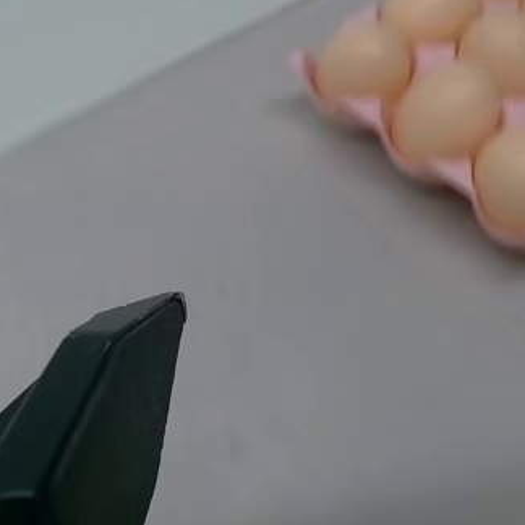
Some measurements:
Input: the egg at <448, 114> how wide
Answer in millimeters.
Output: 41 millimeters or so.
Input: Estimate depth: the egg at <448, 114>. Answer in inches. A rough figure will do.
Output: The camera is 9 inches from the egg at <448, 114>.
